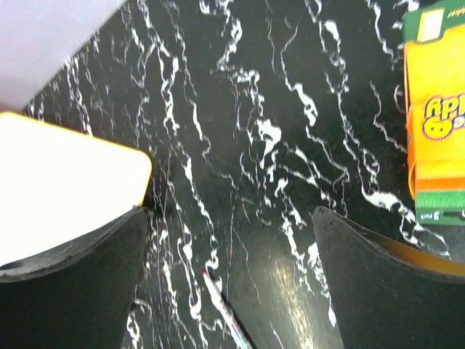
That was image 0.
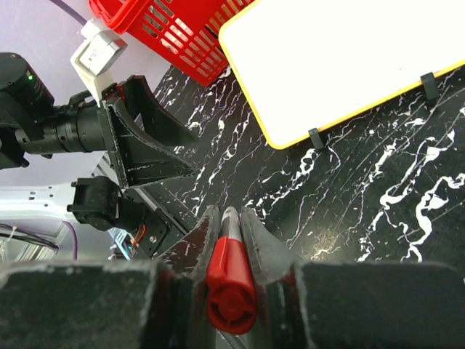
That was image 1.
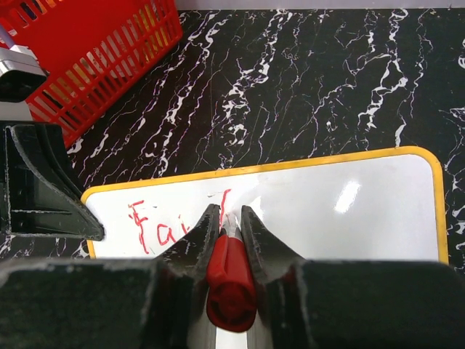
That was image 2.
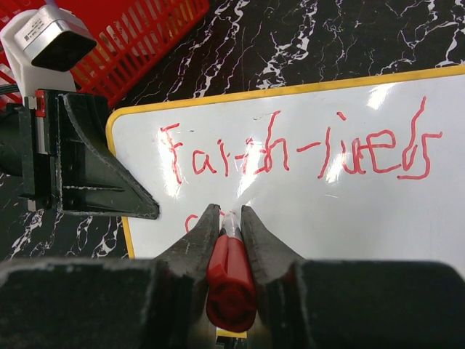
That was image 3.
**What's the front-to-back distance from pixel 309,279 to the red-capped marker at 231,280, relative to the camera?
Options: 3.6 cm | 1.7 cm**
3.6 cm

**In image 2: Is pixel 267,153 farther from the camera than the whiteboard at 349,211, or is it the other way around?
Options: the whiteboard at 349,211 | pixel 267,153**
pixel 267,153

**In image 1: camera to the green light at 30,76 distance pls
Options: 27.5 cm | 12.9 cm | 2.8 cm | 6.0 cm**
27.5 cm

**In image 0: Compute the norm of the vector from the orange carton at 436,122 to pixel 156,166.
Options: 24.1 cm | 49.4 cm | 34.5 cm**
34.5 cm

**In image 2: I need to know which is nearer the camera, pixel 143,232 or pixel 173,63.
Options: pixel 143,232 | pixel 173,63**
pixel 143,232

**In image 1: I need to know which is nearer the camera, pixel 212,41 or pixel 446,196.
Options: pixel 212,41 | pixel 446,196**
pixel 446,196

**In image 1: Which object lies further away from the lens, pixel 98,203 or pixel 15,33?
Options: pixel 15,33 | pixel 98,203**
pixel 15,33

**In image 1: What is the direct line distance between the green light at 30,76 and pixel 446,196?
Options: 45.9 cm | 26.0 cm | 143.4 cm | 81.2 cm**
45.9 cm

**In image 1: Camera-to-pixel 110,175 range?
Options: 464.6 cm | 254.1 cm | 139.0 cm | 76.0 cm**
76.0 cm

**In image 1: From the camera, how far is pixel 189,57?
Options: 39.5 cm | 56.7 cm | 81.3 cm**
56.7 cm

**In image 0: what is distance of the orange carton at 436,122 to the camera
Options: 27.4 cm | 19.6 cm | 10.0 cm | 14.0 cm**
19.6 cm

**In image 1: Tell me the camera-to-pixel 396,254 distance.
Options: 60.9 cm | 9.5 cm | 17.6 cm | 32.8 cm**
32.8 cm

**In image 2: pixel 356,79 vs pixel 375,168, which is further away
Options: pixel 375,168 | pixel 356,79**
pixel 356,79

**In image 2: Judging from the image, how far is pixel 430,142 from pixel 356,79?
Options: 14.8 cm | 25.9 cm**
14.8 cm

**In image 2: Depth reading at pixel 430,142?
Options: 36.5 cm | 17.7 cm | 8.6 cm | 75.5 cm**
36.5 cm

